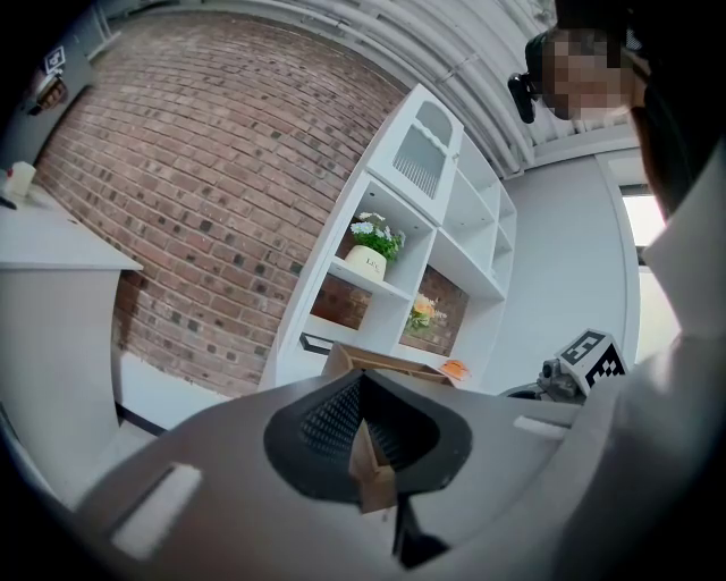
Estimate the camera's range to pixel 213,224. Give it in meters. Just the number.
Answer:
0.491
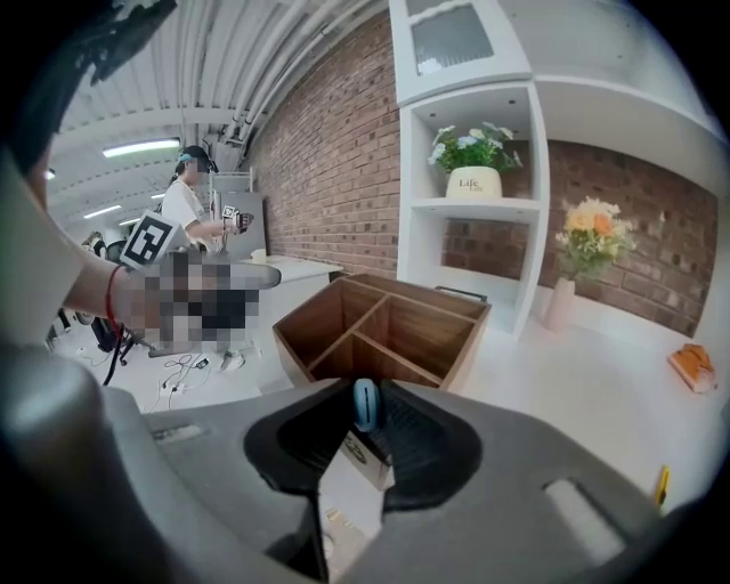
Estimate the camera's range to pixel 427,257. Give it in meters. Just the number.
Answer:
0.469
